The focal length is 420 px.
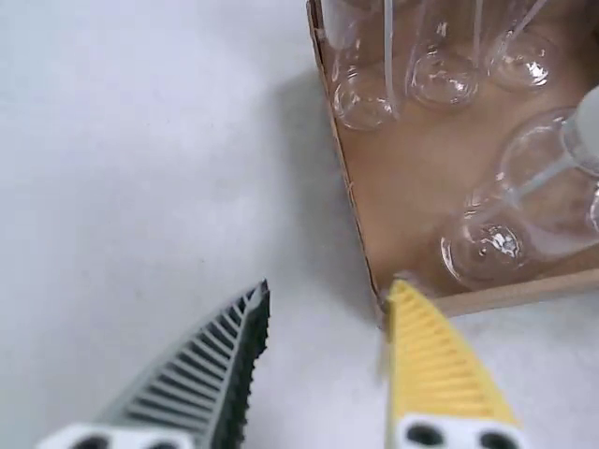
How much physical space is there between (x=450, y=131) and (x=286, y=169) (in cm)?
8.3

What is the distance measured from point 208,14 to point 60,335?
0.612 ft

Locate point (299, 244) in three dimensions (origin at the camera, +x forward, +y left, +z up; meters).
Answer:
(0.202, -0.004, -0.011)

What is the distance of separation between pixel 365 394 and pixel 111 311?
0.122 meters

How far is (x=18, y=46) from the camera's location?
242mm

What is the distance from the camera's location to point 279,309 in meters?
0.194

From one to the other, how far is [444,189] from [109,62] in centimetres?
19.2

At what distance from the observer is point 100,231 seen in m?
0.211

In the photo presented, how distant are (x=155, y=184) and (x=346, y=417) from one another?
0.142 m

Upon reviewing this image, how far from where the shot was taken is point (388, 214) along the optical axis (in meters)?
0.202

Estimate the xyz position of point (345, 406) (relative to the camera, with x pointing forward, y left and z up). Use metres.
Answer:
(0.182, -0.023, -0.079)

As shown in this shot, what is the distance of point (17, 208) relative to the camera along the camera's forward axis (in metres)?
0.217

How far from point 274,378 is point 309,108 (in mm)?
133

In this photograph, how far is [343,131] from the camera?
21.5 cm

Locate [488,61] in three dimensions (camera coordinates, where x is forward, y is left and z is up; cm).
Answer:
(21.8, -10.0, 8.2)

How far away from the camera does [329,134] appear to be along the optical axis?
217 mm

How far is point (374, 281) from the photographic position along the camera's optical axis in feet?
0.624

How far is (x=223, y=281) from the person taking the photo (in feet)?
0.656
